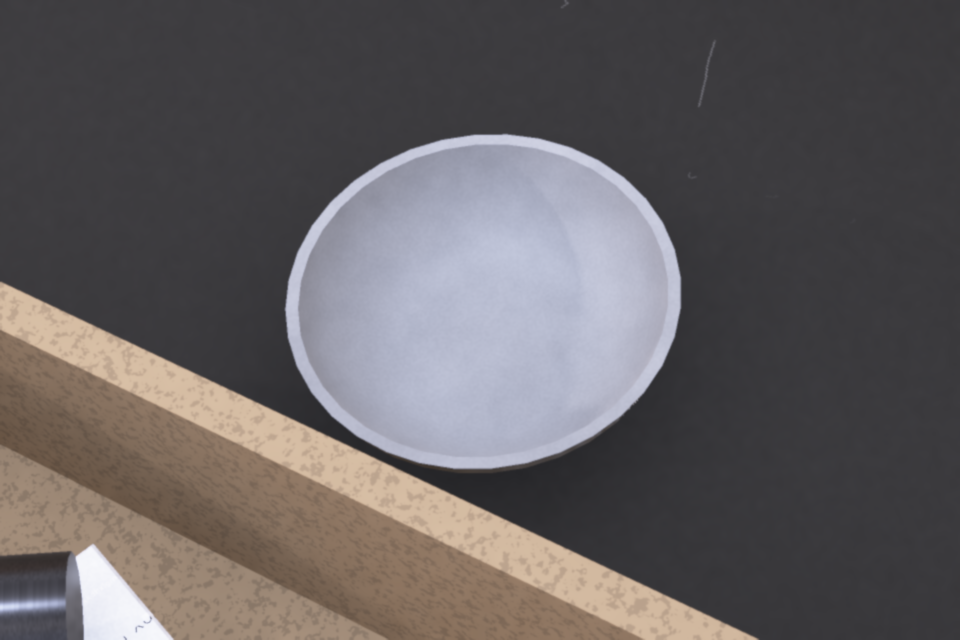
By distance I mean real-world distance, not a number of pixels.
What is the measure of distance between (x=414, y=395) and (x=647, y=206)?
73 millimetres

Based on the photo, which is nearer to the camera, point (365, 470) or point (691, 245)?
point (365, 470)

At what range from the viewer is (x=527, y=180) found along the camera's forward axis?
544mm

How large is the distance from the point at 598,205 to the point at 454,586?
0.423ft

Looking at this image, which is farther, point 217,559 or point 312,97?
point 312,97

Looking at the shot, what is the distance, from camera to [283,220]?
1.854 ft

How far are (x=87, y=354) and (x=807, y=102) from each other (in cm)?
21.4

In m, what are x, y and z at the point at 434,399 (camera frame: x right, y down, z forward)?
(-0.011, 0.019, 0.528)

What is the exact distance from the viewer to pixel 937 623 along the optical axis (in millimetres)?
490

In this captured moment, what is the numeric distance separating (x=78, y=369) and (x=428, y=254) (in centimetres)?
11.8

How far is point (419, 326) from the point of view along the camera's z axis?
1.769 feet

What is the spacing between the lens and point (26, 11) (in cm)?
61.1

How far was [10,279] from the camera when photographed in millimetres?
563

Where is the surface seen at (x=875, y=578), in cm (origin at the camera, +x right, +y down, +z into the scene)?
(9.1, 6.0, 49.7)

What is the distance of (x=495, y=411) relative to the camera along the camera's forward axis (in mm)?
525

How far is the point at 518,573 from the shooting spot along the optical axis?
423 millimetres

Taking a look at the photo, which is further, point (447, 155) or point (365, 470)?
point (447, 155)

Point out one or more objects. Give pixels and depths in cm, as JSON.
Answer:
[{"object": "bowl", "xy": [483, 303], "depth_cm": 54.1}]
